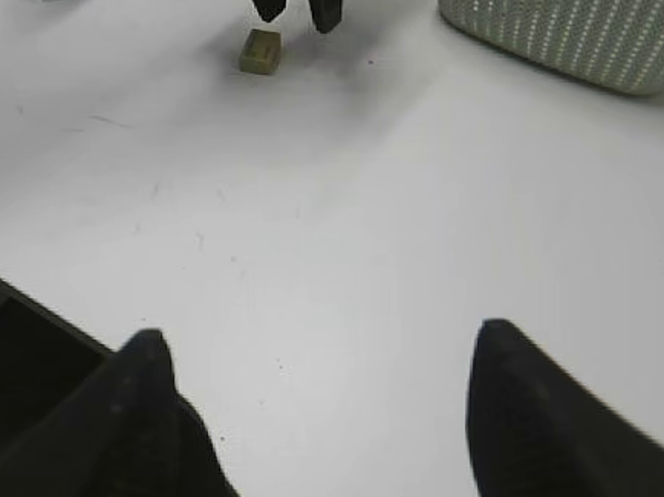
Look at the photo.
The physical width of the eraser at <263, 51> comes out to 1.0 inches.
